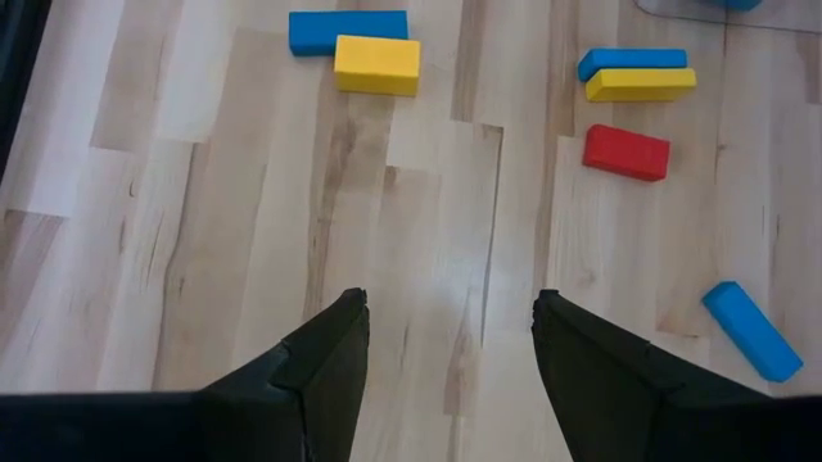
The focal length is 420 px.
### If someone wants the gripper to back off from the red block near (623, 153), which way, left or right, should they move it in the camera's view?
Left.

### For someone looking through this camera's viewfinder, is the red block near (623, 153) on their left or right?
Right.

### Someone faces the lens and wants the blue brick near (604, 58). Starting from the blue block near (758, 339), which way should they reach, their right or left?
Right.

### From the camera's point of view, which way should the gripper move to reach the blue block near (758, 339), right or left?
Right.

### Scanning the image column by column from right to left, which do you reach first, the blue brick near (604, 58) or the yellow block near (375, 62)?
The blue brick.

